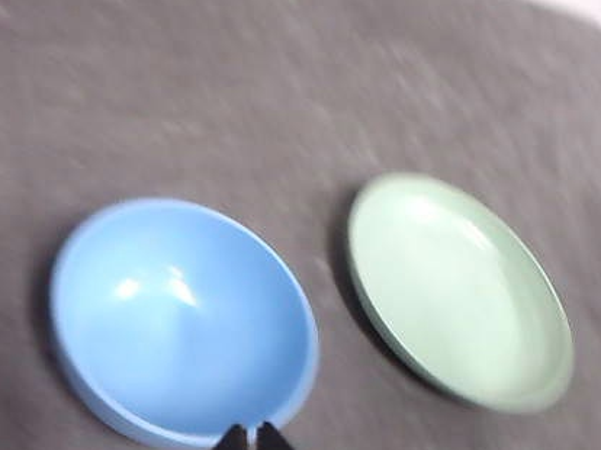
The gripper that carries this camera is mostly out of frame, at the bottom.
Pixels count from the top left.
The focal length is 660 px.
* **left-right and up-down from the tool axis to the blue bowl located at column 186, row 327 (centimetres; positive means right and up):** -4, -8
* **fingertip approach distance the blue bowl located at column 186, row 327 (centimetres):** 24
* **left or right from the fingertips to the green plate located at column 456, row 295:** right
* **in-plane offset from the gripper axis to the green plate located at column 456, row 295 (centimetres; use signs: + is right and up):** 15, -11
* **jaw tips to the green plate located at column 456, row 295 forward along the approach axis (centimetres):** 37
